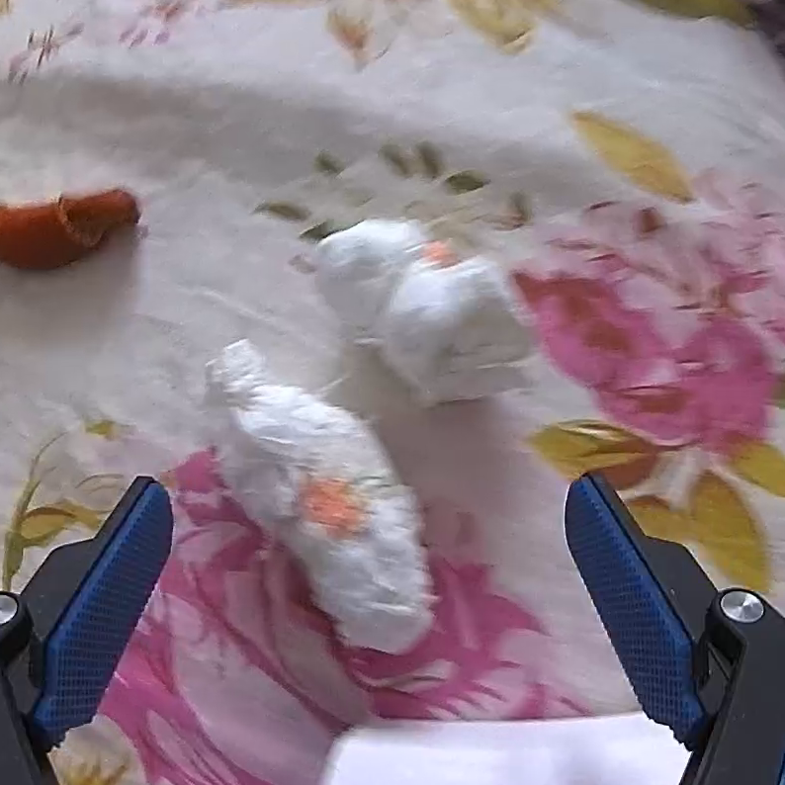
Swinging the camera right or left would put the orange peel closer to the centre of view. Which is it? left
Suppose a fan blew on the orange peel from the side that faces away from the centre of the picture. Which way would it get pushed, left or right? right
Measuring in pixels up from the bottom edge of the photo, is the orange peel at a greater height than the crumpled white tissue? yes
